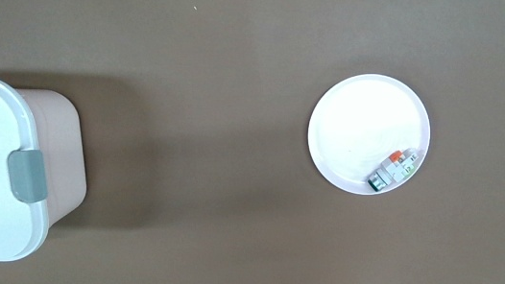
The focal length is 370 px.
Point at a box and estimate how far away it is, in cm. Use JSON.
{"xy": [28, 171], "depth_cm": 44.4}
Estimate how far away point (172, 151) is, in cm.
59.5
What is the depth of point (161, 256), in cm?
63.8
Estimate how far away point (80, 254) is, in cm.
64.3
